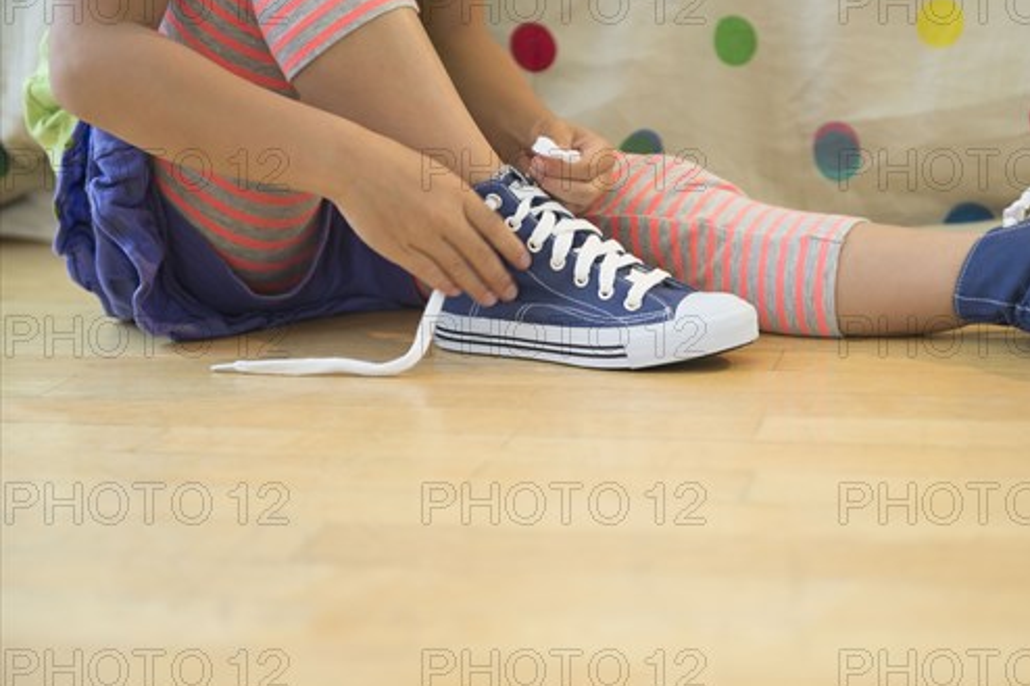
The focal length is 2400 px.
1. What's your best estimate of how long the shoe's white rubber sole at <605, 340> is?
Roughly 0.7ft.
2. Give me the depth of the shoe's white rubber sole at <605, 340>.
Roughly 5.3ft.
